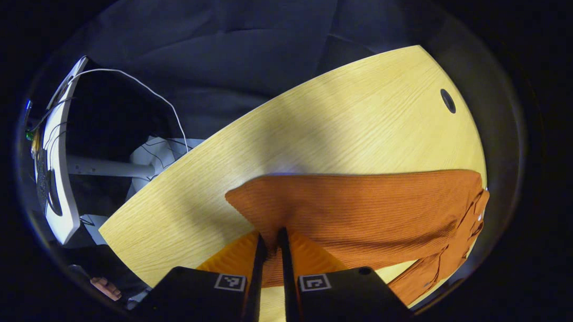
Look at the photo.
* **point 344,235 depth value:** 141 millimeters
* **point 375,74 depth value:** 180 millimeters
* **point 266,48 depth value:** 376 millimeters
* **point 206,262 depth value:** 78 millimeters
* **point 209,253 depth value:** 130 millimeters
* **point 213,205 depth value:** 137 millimeters
